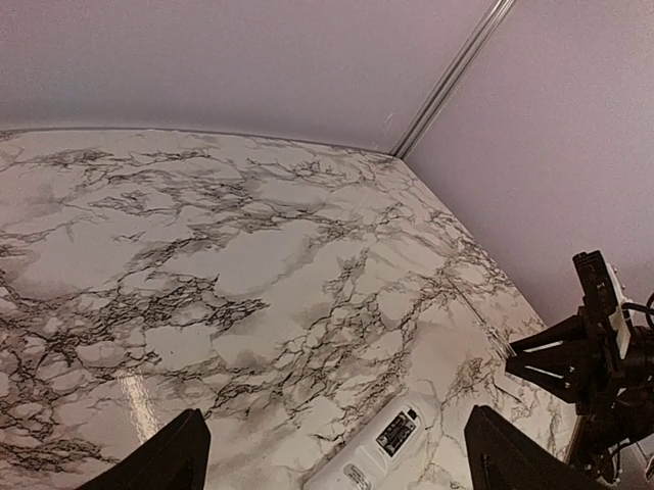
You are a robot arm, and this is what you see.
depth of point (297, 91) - 57.8 centimeters
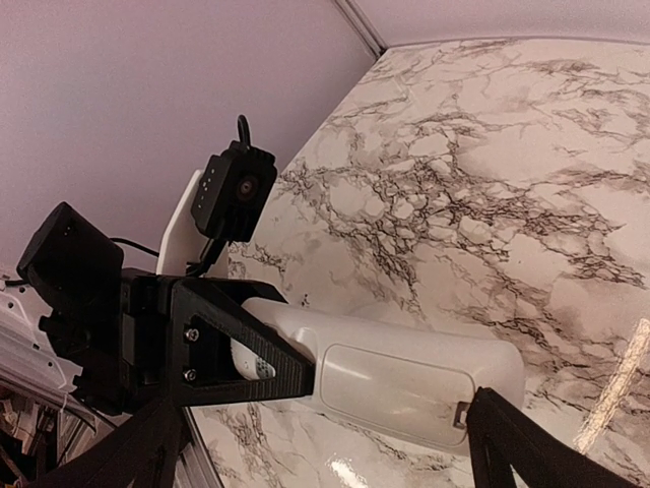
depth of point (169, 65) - 50.8 centimeters
